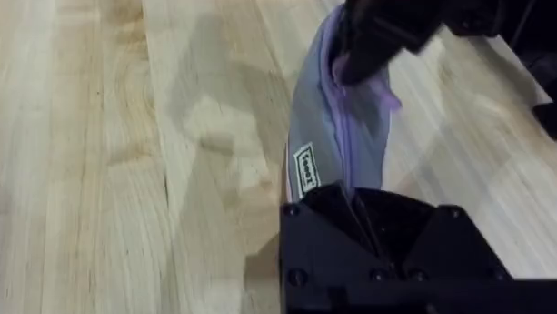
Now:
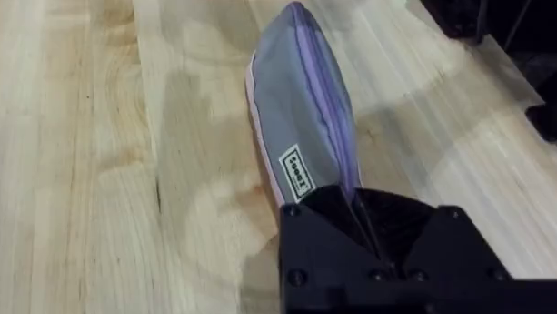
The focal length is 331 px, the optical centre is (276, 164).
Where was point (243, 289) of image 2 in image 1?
[248, 283]
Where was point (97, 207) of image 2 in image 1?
[107, 201]
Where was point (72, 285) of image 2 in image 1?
[82, 275]
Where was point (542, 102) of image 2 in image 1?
[550, 100]
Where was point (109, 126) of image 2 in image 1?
[118, 121]
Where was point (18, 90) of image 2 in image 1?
[30, 86]
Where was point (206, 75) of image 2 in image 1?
[214, 72]
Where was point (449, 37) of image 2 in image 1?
[455, 35]
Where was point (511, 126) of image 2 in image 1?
[517, 125]
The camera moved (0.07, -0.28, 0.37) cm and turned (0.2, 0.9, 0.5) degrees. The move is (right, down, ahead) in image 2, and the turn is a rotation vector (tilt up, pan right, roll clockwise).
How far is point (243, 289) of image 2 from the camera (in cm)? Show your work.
In image 1: (248, 283)
Lens distortion: small
With the camera's turn undone = (248, 283) rotated by (-0.2, -0.9, -0.5) degrees = (244, 285)
Disparity in y = 285 - 289 = -4 px, too small to triangulate
Estimated depth ~ 25.2 cm
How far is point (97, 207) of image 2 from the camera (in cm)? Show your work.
In image 1: (107, 201)
Lens distortion: small
With the camera's turn undone = (107, 201) rotated by (-0.2, -0.9, -0.5) degrees = (101, 204)
Disparity in x = 101 - 97 = 4 px, too small to triangulate
Estimated depth ~ 27.0 cm
